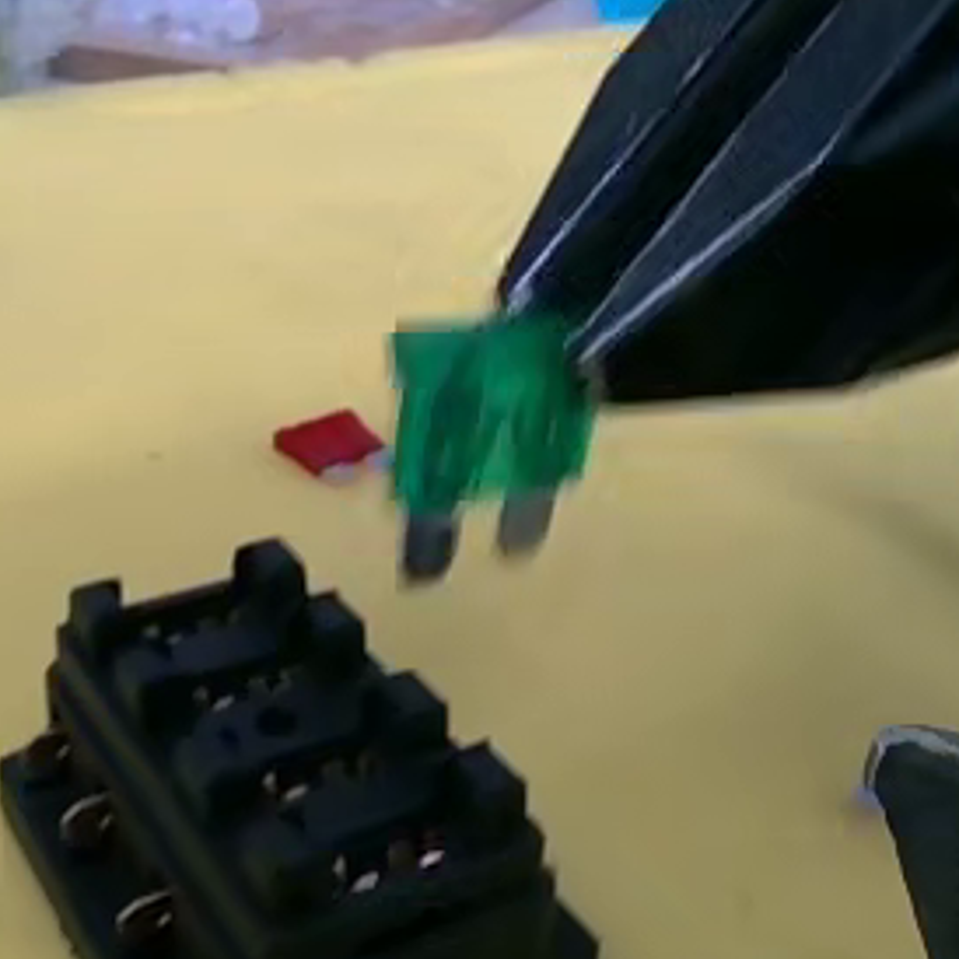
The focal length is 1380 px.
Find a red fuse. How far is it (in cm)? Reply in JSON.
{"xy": [334, 442], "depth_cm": 26.5}
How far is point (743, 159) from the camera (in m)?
0.087
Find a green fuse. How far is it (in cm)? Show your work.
Pixel: (498, 407)
Edge pixels: (397, 448), (589, 448)
Span in the image = 589 - 397 = 192 px
Real span ≈ 1.4 cm
Distance from the camera = focal length × real span / span in the image = 1380 × 1.4 / 192 = 10.1 cm
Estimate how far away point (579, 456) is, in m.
0.098
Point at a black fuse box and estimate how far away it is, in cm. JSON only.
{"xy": [302, 887], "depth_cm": 13.5}
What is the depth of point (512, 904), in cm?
14.3
